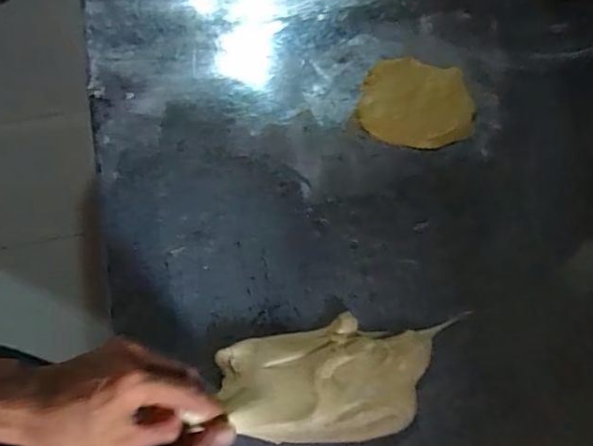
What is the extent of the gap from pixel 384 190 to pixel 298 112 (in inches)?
4.84

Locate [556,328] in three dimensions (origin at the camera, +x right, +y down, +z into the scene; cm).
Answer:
(23.7, 9.6, 49.0)

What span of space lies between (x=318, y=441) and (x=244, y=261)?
171mm

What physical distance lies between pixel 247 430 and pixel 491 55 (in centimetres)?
48.1

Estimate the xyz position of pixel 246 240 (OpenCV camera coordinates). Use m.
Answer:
(-0.047, 0.017, 0.503)

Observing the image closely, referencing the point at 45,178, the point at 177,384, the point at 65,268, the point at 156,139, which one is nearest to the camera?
the point at 177,384

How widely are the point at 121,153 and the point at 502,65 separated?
1.418 feet

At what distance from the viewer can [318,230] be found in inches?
20.01

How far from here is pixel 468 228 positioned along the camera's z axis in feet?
1.695

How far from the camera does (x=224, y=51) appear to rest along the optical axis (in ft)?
1.935

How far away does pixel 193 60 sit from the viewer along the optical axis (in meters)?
0.581

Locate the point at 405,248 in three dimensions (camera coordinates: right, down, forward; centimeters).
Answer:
(10.3, 2.5, 50.6)

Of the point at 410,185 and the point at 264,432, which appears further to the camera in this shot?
the point at 410,185

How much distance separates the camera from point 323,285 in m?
0.492

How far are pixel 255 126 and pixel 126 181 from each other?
141mm

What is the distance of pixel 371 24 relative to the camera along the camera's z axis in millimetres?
610

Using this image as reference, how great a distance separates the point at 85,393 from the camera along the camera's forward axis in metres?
0.333

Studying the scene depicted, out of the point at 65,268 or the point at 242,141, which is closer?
the point at 242,141

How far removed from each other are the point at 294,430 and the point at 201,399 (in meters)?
0.102

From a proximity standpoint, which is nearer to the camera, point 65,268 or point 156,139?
point 156,139

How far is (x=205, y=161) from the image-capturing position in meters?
0.526

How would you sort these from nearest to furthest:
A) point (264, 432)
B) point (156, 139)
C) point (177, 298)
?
point (264, 432)
point (177, 298)
point (156, 139)

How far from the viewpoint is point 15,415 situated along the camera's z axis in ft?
1.092
